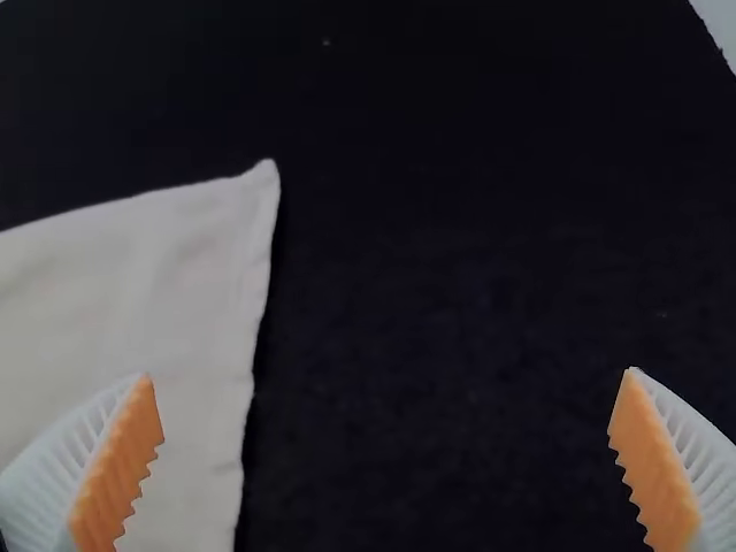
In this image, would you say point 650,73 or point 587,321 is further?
point 650,73

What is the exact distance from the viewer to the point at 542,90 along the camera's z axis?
32.1 cm

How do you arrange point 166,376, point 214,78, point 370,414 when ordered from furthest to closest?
1. point 214,78
2. point 166,376
3. point 370,414

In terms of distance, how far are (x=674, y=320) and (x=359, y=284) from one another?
5.44 inches

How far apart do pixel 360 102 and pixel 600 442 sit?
0.732 ft

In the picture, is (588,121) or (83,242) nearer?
(588,121)

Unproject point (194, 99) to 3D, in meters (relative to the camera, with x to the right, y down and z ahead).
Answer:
(-0.118, -0.122, 0.382)

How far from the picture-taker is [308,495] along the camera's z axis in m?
0.233

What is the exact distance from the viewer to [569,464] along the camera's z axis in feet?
0.715

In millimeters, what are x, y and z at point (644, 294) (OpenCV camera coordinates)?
(113, 3, 246)

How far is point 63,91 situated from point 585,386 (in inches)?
17.69

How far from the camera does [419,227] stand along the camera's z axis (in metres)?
0.288

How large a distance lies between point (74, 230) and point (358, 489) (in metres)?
0.235

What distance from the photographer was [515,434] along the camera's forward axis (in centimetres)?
22.9

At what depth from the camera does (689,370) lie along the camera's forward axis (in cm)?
22.4

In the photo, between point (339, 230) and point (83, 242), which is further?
point (83, 242)

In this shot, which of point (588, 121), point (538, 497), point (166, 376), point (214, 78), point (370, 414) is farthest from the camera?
point (214, 78)

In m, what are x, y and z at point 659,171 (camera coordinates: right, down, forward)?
(0.138, -0.056, 0.277)

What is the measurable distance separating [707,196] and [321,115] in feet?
0.698

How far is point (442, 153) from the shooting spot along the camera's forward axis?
1.015 feet

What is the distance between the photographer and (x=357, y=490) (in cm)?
23.1

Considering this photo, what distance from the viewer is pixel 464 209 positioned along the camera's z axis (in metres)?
0.288
